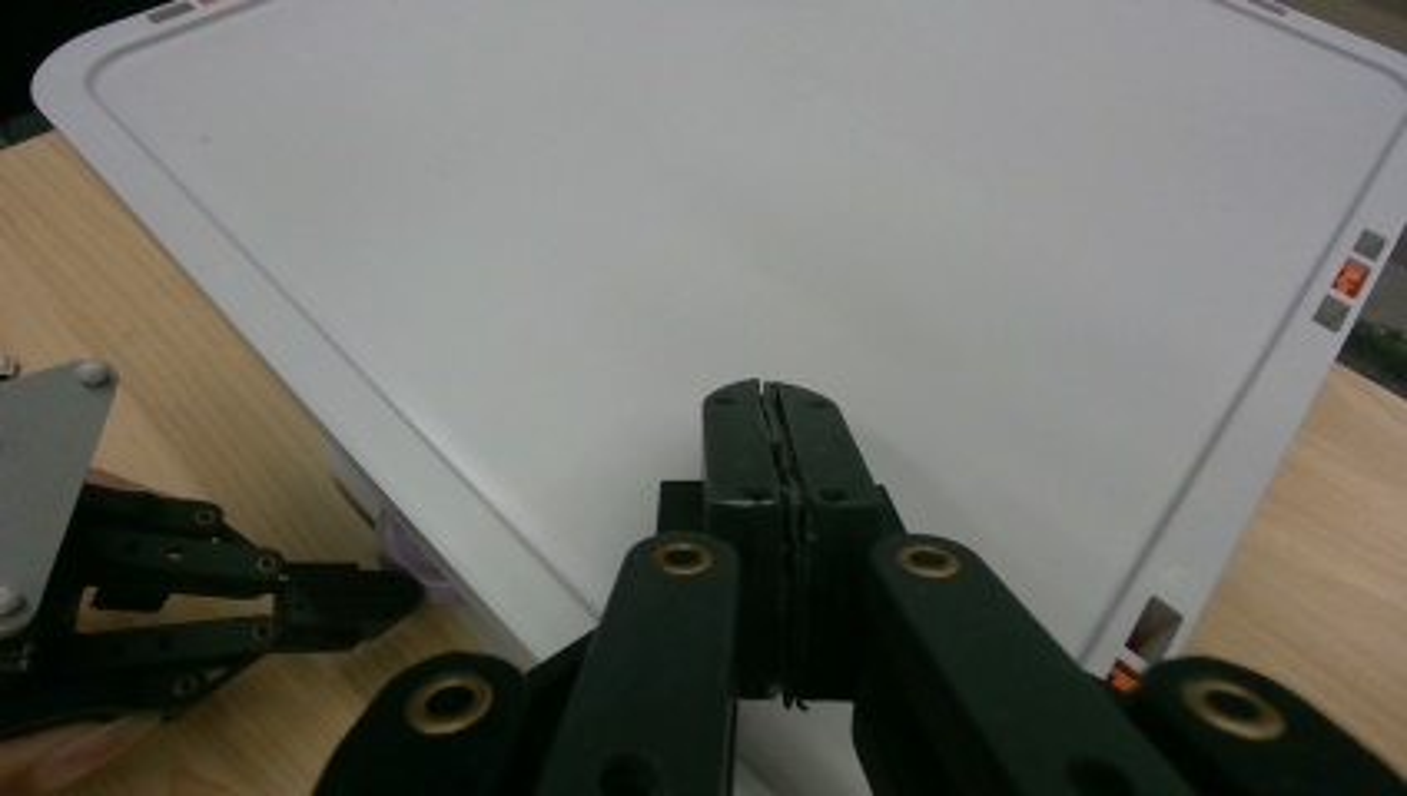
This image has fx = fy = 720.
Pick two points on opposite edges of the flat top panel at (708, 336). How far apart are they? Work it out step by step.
Real span: about 19.8 cm
Edges: (243, 336), (1345, 336)
Span in pixels = 1345 - 243 = 1102 px
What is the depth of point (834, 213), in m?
0.148
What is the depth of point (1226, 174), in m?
0.162
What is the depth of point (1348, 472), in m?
0.320
